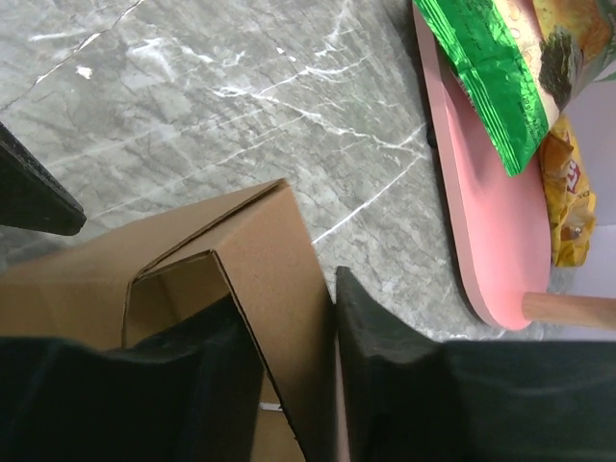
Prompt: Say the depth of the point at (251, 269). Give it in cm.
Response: ~9.8 cm.

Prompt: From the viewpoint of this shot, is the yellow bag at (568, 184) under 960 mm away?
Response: Yes.

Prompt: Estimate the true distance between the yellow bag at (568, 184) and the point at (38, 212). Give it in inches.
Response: ~20.4 in.

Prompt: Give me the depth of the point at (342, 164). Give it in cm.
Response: ~28.3 cm.

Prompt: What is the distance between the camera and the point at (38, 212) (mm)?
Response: ~116 mm.

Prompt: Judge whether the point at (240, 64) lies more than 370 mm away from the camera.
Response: No.

